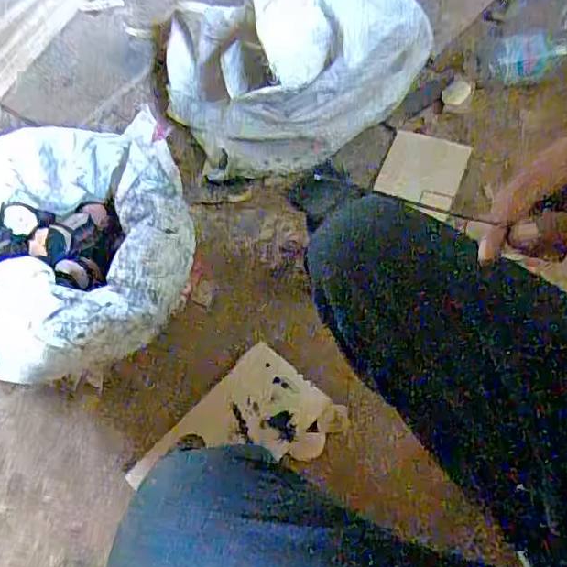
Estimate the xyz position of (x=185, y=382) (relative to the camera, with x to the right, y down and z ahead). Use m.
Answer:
(-0.129, 0.130, 0.771)

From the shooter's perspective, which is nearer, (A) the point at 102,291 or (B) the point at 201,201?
(A) the point at 102,291

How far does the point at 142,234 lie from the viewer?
719 mm

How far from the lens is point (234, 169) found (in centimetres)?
102.8

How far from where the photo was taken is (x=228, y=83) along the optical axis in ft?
3.414

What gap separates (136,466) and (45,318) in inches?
9.07

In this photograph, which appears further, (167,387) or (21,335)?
(167,387)

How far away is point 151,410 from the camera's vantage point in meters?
0.763

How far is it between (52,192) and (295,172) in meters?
0.401

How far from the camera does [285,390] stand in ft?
2.550

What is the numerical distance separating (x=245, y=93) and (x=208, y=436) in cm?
58.0

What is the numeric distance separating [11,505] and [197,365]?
0.929ft

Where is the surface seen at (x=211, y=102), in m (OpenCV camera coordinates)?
(-0.130, -0.326, 1.041)

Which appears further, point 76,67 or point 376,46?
point 76,67

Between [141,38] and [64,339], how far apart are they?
2.704 ft

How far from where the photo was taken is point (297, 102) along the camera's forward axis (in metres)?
0.967

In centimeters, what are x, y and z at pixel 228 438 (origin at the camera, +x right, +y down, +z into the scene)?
(-7.0, 19.8, 75.1)

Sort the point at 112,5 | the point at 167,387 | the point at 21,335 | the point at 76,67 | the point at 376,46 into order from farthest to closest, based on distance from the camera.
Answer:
1. the point at 112,5
2. the point at 76,67
3. the point at 376,46
4. the point at 167,387
5. the point at 21,335

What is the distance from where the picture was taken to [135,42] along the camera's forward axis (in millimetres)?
1219

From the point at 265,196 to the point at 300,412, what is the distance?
417mm

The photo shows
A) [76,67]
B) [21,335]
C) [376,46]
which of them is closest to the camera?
[21,335]

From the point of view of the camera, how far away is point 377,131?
3.346 feet

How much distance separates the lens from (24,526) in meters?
0.716
